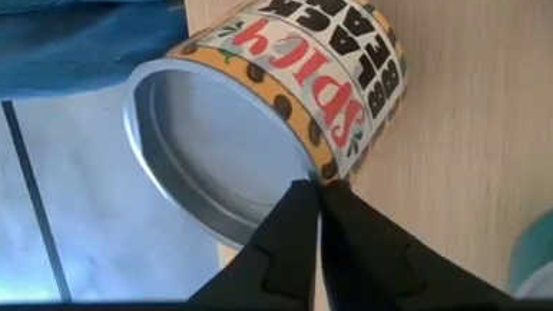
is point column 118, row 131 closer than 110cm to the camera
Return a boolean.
false
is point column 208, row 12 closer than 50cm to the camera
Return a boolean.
true
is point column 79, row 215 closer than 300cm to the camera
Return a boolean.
true
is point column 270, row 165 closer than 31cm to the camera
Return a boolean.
true
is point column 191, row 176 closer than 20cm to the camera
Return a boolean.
true
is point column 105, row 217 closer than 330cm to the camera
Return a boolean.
true
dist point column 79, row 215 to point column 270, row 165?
177.1cm
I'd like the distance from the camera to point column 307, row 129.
10.2cm
